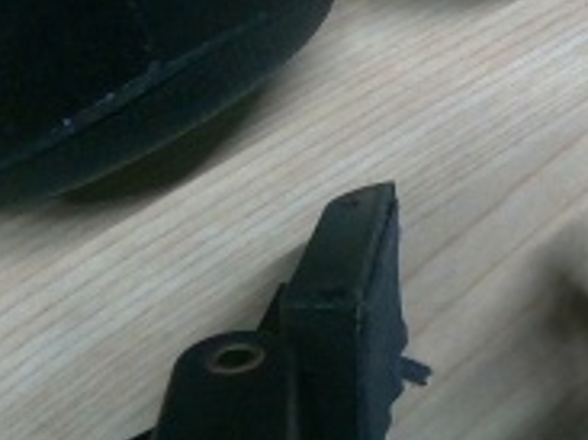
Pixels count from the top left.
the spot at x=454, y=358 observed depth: 103 millimetres.
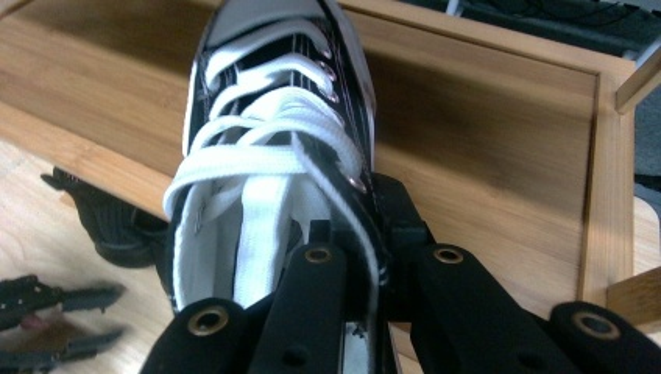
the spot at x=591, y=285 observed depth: 148 millimetres.
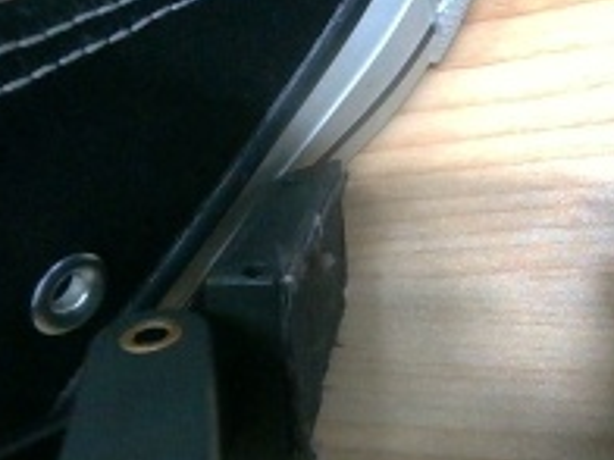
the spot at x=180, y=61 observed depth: 76 millimetres.
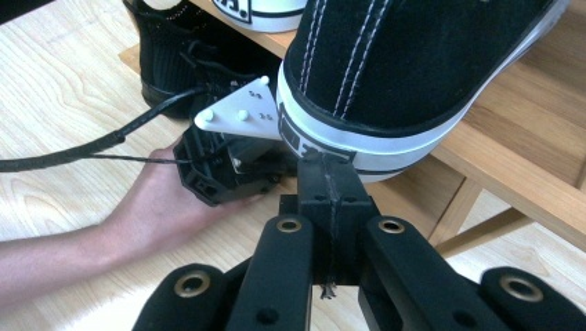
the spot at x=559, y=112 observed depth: 157 millimetres.
